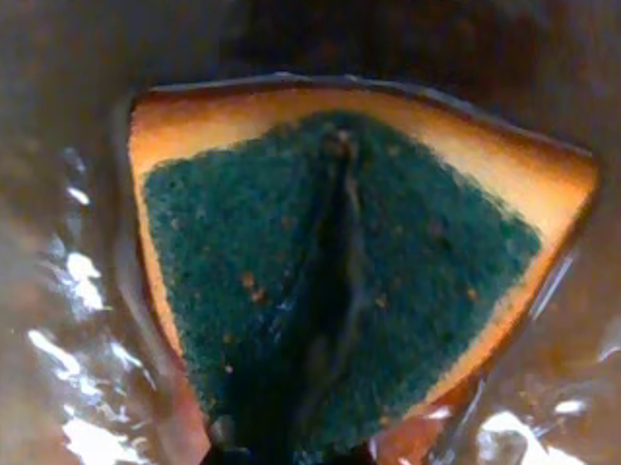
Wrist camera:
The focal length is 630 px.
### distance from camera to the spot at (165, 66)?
7.5cm.

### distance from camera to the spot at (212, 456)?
7.8cm.

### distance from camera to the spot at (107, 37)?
7.4cm.

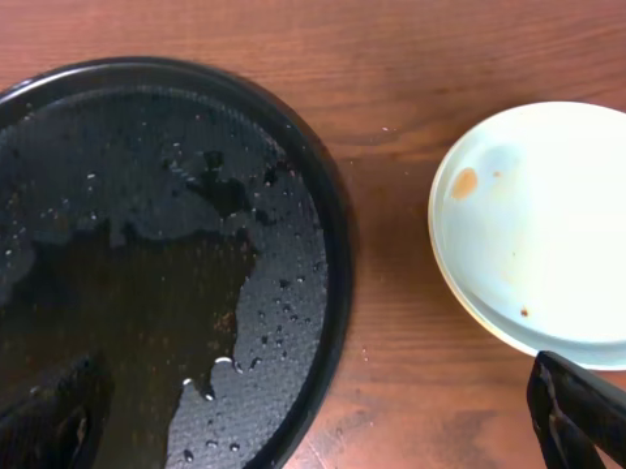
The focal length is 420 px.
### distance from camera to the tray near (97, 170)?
34.9cm.

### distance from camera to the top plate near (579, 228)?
30.1cm.

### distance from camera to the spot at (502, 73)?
35.0cm.

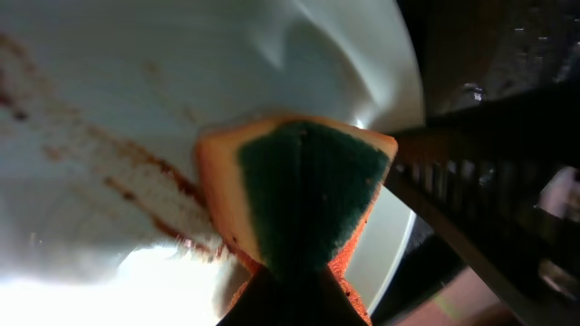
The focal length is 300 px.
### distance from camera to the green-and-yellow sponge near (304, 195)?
7.9cm.

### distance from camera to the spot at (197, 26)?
7.7cm.

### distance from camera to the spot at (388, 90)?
10.4cm.

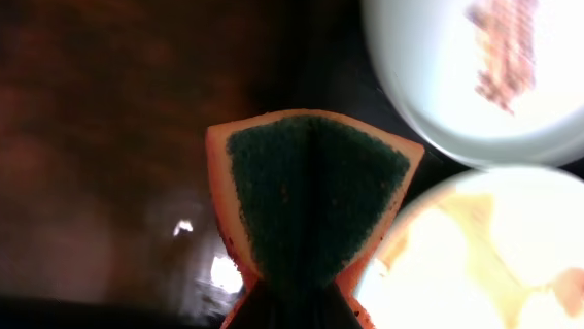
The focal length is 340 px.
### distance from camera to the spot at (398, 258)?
20.7cm.

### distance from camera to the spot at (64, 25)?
16.8cm.

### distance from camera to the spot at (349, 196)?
8.3cm.

